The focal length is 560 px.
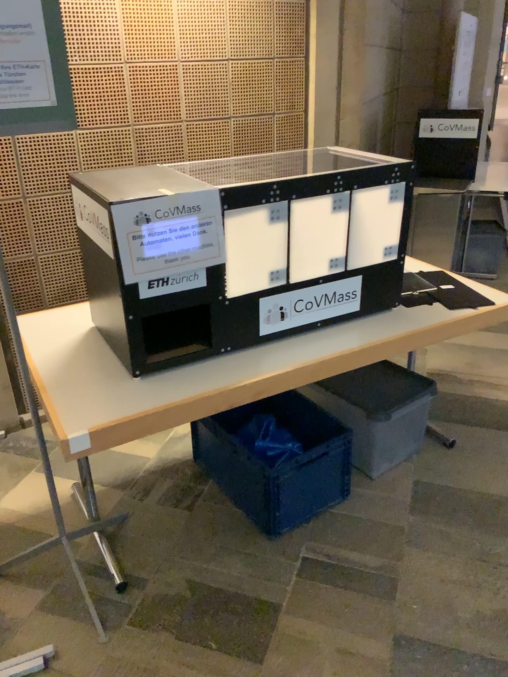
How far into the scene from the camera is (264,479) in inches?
78.8

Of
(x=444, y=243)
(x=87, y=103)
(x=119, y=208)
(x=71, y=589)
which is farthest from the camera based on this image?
(x=444, y=243)

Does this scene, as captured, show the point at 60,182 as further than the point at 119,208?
Yes

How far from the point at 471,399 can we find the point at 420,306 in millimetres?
972

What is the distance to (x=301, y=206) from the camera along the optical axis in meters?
1.69

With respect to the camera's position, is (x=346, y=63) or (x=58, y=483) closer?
(x=58, y=483)

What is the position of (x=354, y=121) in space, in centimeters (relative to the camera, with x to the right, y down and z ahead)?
(57, -117, 313)

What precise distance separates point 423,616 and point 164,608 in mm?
810

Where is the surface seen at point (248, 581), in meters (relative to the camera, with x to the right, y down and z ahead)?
(-0.01, 0.83, 1.87)

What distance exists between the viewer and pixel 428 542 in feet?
6.57

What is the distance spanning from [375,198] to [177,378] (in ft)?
2.79

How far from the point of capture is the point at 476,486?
7.34 feet

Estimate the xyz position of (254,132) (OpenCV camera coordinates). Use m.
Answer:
(0.01, -1.00, 2.83)

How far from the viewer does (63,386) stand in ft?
5.26

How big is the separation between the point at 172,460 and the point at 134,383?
961 millimetres

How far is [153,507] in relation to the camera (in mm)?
2195

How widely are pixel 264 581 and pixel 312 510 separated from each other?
0.34 metres

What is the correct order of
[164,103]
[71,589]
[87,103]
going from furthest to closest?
1. [164,103]
2. [87,103]
3. [71,589]

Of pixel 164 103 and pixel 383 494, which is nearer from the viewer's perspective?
pixel 383 494

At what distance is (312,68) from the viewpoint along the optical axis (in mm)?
2826

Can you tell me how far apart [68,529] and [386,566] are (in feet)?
3.67

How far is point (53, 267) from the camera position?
254 cm

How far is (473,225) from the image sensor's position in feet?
14.7
